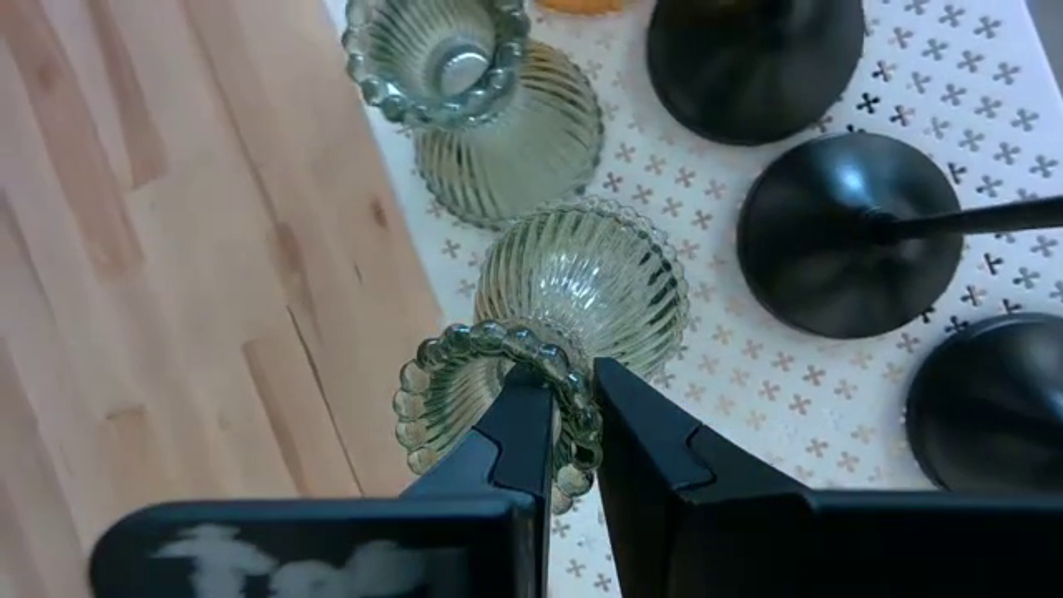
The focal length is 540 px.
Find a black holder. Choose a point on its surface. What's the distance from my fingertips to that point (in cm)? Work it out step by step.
Where the fingertips would meet: pixel (581, 388), depth ≈ 10.9 cm
Black holder: pixel (754, 58), depth ≈ 16.9 cm
Ahead = object depth − fingertip depth = 16.9 − 10.9 = 6.0 cm
Right of the fingertips ≈ 6.1 cm
Down from the fingertips ≈ -9.3 cm
Distance = √(ahead² + right² + down²) = √(6.0² + 6.1² + (-9.3)²) = 12.6 cm
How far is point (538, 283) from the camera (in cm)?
13.2
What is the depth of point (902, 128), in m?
0.180
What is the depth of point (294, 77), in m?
0.355
